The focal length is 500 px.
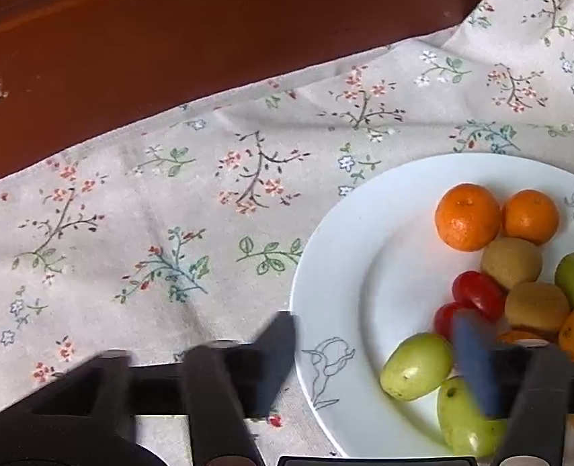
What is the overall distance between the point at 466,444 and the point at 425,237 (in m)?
0.113

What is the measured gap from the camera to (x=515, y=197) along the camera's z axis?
0.229 meters

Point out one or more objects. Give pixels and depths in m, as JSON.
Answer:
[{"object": "white plate", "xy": [351, 275], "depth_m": 0.227}, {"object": "floral cloth", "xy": [109, 235], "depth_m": 0.265}, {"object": "green fruit", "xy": [417, 367], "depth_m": 0.180}]

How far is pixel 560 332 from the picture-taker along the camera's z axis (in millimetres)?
179

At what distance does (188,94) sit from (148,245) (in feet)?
0.348

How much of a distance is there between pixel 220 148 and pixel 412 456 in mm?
195

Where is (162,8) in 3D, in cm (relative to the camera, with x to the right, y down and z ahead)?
(-7.4, -12.3, 25.6)

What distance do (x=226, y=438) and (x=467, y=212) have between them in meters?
0.182

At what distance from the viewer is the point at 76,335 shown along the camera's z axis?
0.748 ft

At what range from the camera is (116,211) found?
0.274 m

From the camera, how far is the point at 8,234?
0.268 m

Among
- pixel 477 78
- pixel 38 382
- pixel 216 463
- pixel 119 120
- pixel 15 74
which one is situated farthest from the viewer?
pixel 477 78

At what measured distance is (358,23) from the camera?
0.319m

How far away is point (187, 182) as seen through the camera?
27.9 centimetres

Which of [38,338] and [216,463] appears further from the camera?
[38,338]

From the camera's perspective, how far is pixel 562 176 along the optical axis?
0.828 feet

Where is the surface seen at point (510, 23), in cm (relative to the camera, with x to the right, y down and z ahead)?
(16.1, -15.6, 32.1)

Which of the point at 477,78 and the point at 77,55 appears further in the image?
the point at 477,78
